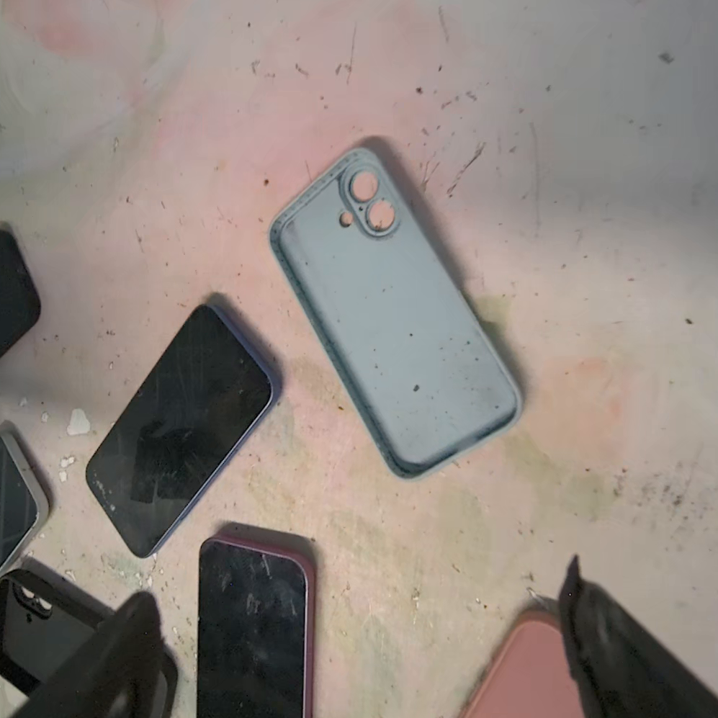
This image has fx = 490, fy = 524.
### Suppose the lens faces north horizontally: is the phone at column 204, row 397 more to the west or east of the image centre? Answer in JSON.
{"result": "west"}

### When the phone is dragged toward the photo's centre, which side of it leads, right or left? Answer in JSON.
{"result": "right"}

